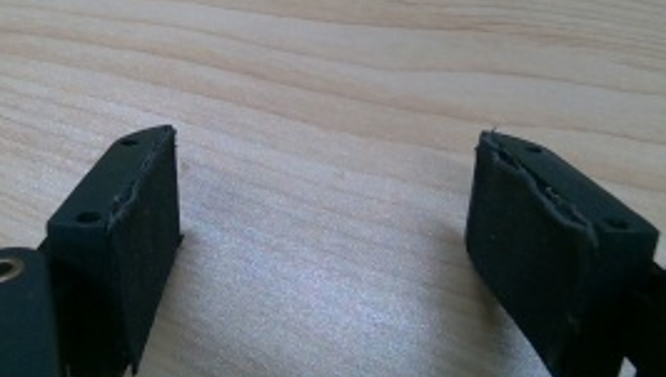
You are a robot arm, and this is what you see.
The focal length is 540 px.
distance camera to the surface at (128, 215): 6.7 cm
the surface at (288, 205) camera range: 11.1 cm
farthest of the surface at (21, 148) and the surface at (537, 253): The surface at (21, 148)
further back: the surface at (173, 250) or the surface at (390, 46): The surface at (390, 46)
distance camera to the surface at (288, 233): 10.8 cm
